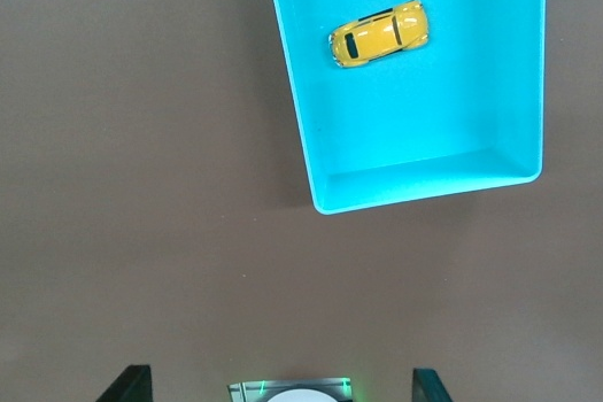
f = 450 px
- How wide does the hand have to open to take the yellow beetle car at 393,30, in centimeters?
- My estimate is 4.5 centimeters.
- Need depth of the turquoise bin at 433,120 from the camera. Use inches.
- About 21.2 inches from the camera.
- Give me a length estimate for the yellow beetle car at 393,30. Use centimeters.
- Roughly 10.6 centimeters at its longest.
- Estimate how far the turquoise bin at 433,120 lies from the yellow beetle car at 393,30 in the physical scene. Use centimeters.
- Estimated: 12.3 centimeters.
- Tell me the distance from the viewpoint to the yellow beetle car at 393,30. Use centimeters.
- Looks like 46.8 centimeters.
